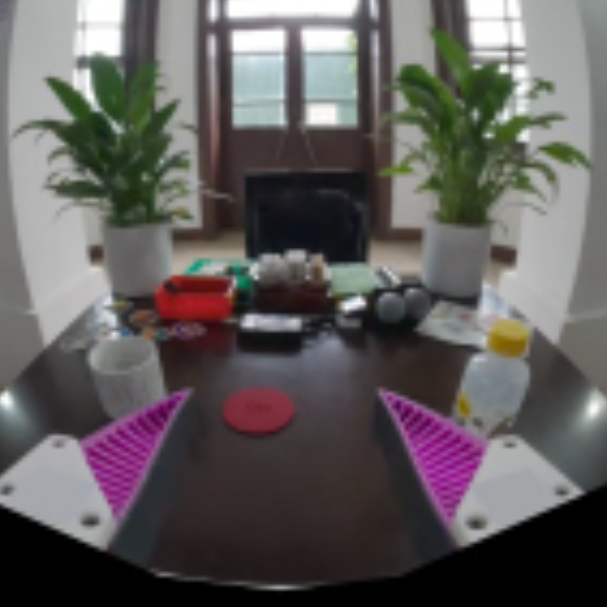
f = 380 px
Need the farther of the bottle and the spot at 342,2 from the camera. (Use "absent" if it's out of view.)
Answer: the spot at 342,2
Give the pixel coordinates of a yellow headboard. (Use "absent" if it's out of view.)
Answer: absent
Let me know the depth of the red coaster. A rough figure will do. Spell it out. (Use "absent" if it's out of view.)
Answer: forty-six centimetres
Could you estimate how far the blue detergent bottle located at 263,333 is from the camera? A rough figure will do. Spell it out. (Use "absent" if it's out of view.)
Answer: absent
